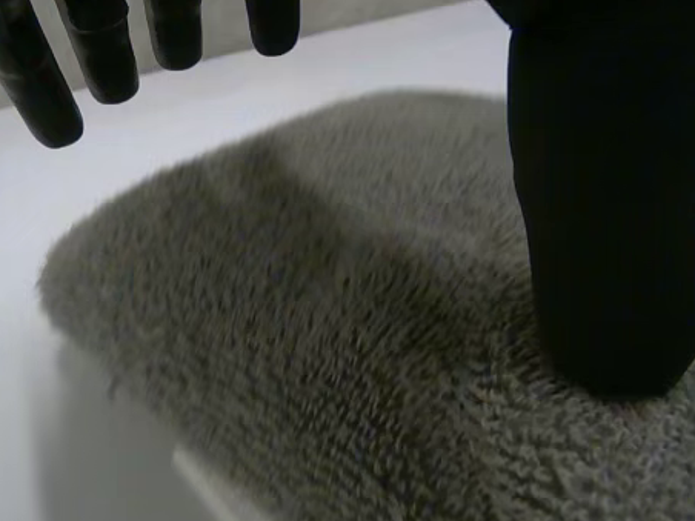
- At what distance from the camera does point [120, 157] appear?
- 47.4 centimetres
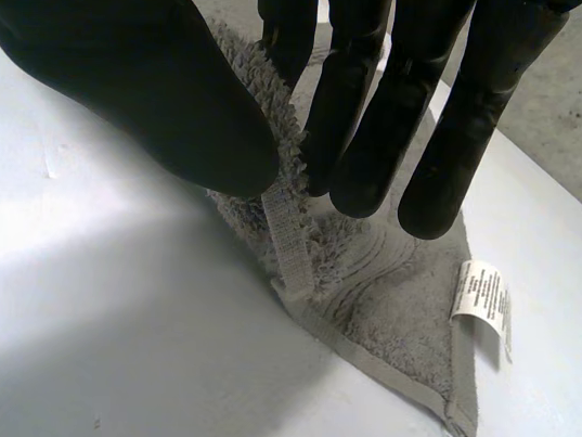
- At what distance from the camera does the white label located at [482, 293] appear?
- 21.4 centimetres
